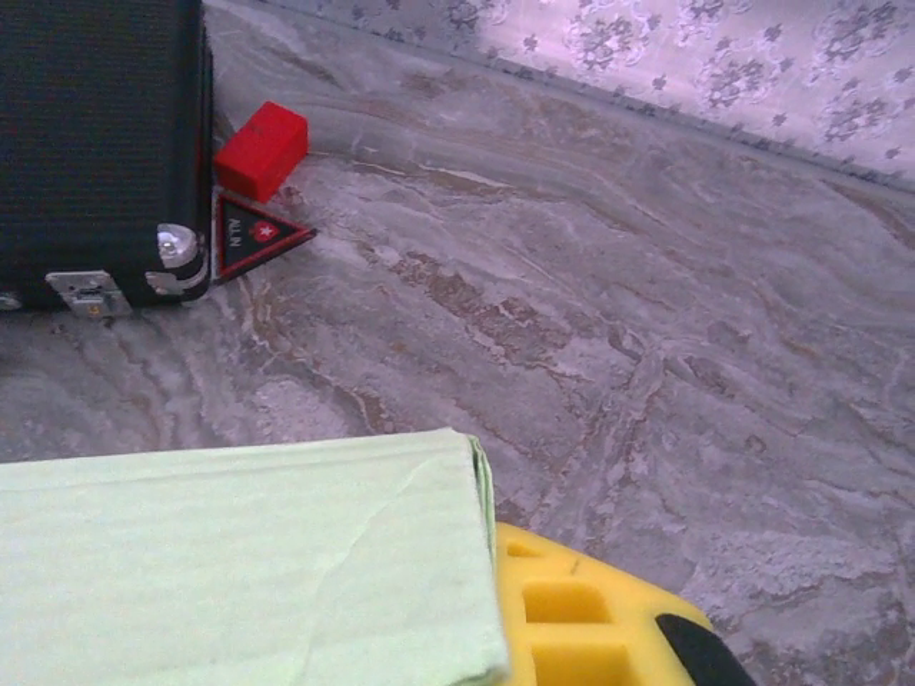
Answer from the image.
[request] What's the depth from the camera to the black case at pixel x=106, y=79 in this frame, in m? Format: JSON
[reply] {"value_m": 0.291}
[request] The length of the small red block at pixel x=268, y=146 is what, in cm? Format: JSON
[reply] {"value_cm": 6.5}
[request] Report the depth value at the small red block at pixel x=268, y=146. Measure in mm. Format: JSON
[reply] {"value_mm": 340}
